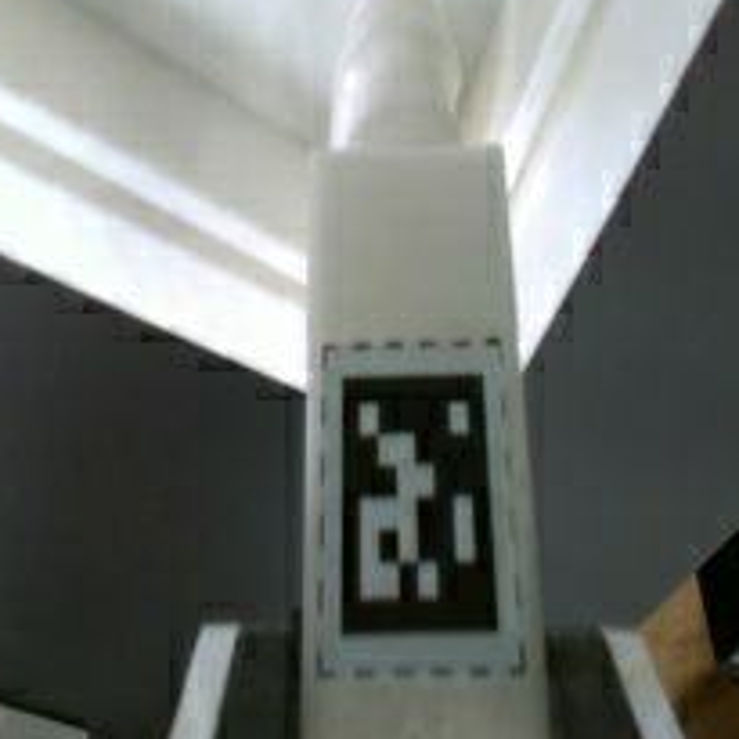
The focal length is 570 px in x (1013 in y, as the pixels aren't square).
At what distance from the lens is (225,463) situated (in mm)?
237

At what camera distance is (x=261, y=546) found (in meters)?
0.265

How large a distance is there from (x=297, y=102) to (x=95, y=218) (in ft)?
0.178

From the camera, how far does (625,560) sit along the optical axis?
26.5 cm

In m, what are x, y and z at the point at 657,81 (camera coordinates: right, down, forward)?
(0.063, -0.035, 0.124)

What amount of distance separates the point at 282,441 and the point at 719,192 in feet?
0.521

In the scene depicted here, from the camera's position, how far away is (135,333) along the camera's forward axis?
20.3cm

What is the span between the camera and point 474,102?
6.10 inches

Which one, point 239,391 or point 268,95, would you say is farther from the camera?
point 239,391

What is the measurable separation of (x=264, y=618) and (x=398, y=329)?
0.781ft

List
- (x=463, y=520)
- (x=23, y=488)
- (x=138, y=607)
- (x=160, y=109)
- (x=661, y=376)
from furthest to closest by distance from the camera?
(x=138, y=607)
(x=23, y=488)
(x=661, y=376)
(x=160, y=109)
(x=463, y=520)

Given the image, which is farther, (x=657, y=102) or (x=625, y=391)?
(x=625, y=391)

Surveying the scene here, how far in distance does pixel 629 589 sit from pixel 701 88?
16.3cm

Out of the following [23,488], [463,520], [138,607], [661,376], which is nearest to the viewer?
[463,520]

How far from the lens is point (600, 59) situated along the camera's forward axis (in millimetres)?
123

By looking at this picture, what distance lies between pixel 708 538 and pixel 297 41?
223 mm

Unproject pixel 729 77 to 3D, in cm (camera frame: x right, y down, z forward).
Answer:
(9.9, -4.5, 15.5)

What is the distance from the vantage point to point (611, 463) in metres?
0.232

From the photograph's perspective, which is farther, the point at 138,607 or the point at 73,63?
the point at 138,607

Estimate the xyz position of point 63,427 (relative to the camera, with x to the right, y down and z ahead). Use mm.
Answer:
(-121, 13, 227)

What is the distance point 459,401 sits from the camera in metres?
0.075

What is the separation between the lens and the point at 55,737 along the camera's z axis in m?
0.353
